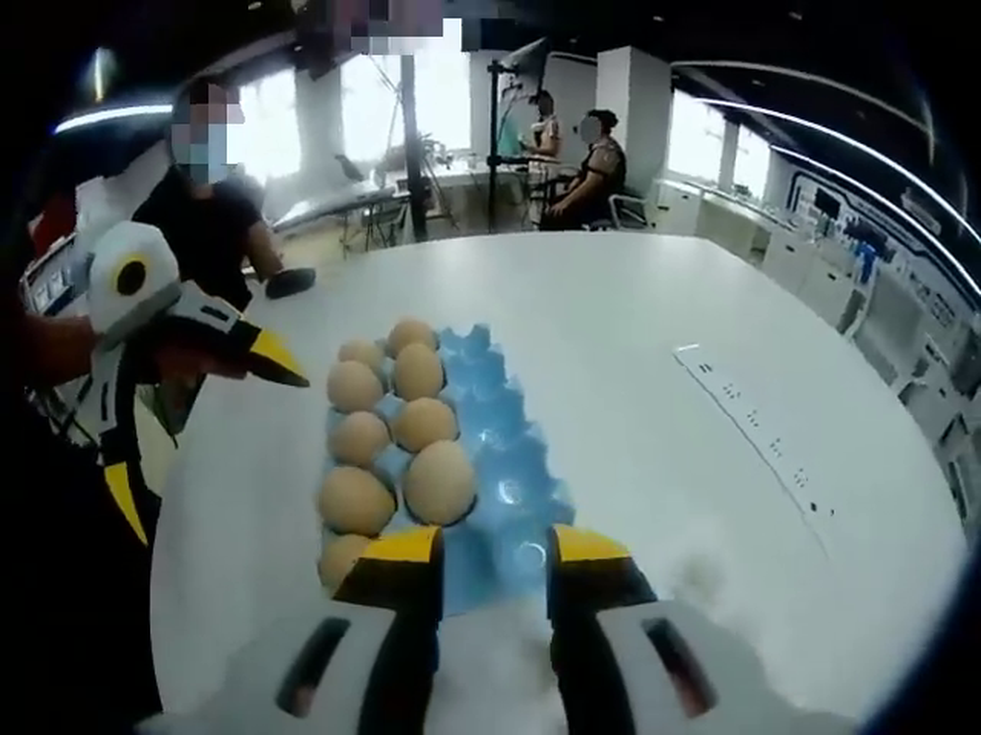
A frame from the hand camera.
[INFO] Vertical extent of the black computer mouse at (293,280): 2.8 centimeters
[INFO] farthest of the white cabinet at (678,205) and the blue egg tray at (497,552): the white cabinet
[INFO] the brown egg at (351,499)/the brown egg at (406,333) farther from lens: the brown egg at (406,333)
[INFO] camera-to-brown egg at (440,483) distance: 16.3 centimeters
